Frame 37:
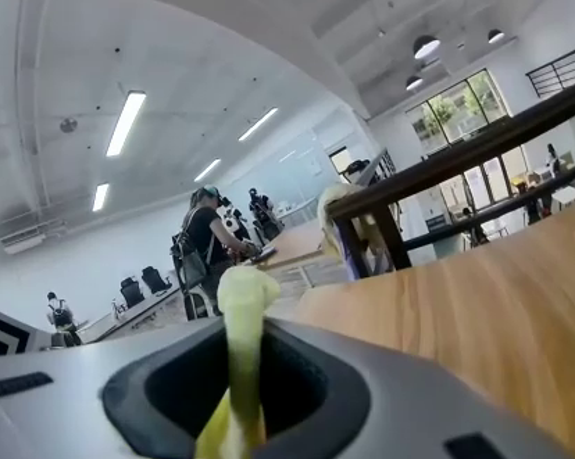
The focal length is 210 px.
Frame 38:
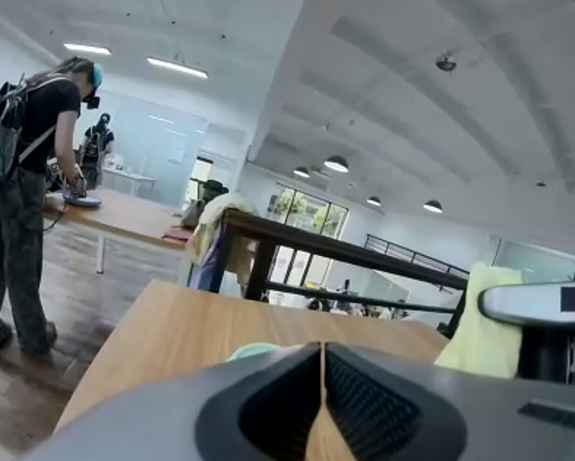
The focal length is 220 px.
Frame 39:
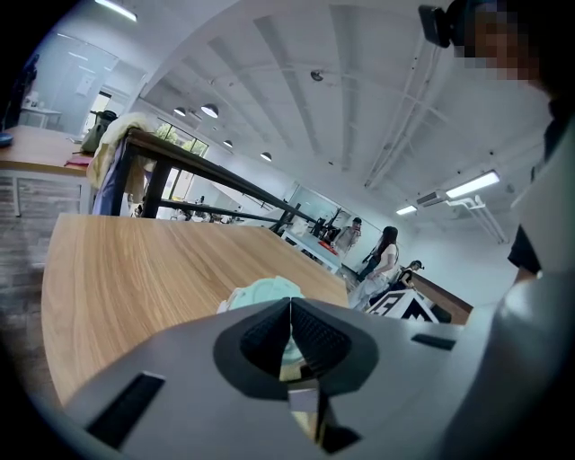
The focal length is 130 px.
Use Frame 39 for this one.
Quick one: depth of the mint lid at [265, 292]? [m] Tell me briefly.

Approximately 0.13 m.

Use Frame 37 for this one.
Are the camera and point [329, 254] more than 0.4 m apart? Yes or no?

yes

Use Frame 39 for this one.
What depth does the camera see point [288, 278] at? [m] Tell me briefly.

Roughly 0.57 m from the viewpoint.

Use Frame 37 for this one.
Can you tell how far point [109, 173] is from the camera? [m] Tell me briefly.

Looks like 3.57 m.

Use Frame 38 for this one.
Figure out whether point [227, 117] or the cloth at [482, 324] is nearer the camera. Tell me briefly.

The cloth at [482, 324], I think.

